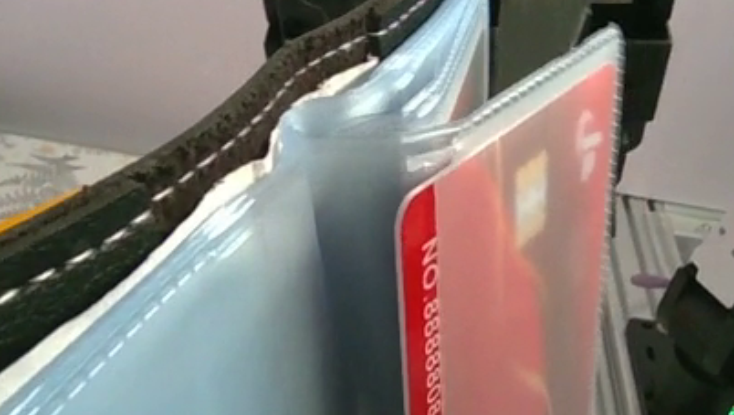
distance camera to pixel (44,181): 79.1 centimetres
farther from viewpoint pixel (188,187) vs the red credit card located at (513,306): The red credit card located at (513,306)
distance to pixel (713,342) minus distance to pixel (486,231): 46.7 centimetres
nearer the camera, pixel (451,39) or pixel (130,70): Pixel (451,39)
